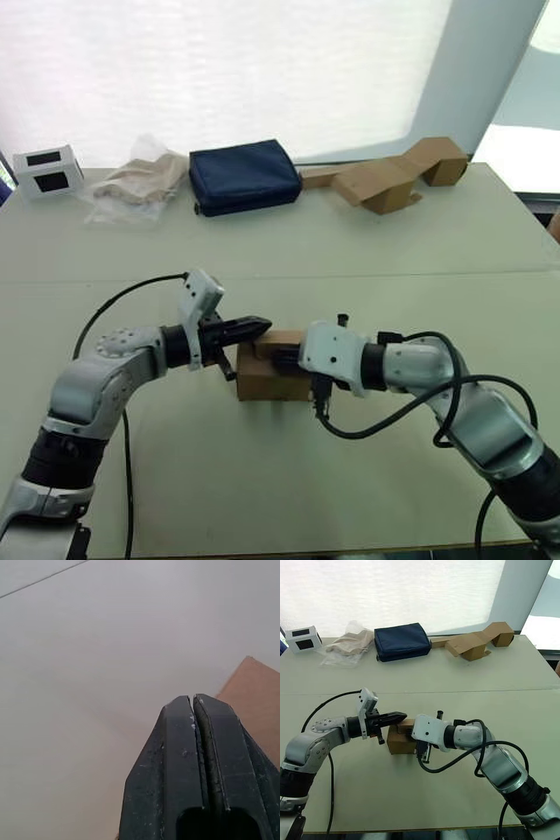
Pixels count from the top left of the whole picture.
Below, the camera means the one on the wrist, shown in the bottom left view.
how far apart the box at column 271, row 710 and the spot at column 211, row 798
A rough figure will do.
6 centimeters.

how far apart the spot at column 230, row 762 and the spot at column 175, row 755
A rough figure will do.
1 centimeter.

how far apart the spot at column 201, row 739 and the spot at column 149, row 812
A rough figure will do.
2 centimeters.

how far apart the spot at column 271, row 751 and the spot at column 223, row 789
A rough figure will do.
5 centimeters.

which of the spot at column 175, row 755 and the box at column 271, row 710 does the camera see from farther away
The box at column 271, row 710.

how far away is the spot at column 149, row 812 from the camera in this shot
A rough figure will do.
6 centimeters.

